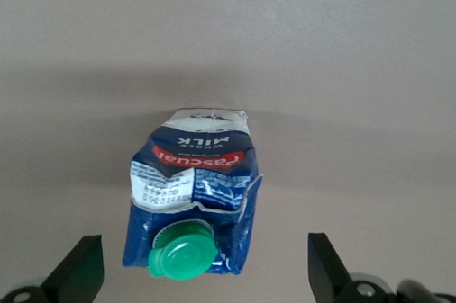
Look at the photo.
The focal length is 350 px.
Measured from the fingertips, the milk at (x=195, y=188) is 1.1in away.
